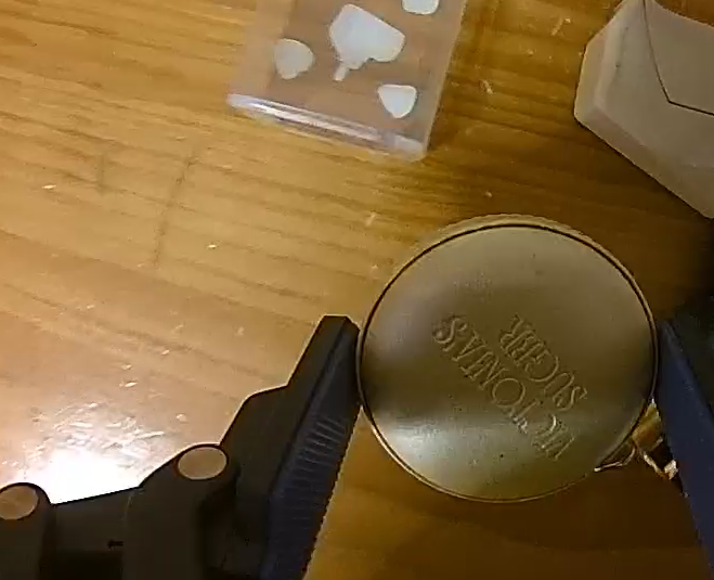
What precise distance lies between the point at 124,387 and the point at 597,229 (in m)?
0.13

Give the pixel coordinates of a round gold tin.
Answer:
[507, 356]

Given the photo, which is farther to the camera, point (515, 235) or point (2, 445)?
point (2, 445)

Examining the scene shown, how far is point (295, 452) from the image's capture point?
8.6 centimetres

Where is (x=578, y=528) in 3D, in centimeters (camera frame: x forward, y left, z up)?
(16.9, -5.7, -6.8)

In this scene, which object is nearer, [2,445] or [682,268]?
[682,268]

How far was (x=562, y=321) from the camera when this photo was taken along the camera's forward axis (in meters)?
0.10

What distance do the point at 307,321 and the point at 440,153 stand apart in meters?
0.05

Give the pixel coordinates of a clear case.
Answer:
(366, 17)

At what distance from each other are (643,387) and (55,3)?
18.0cm

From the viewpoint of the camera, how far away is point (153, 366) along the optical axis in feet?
0.57

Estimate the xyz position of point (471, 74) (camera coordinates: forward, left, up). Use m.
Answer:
(0.160, -0.028, 0.054)

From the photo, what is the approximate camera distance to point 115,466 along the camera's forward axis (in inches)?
7.01

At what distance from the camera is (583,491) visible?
0.550 ft

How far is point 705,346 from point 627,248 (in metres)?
0.07

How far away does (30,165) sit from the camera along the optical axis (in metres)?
0.17

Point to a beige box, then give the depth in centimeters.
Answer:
[697,115], 13.4 centimeters

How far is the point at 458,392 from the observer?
0.11 meters

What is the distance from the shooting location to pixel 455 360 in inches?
4.33

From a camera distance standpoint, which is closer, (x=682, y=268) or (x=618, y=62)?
(x=618, y=62)
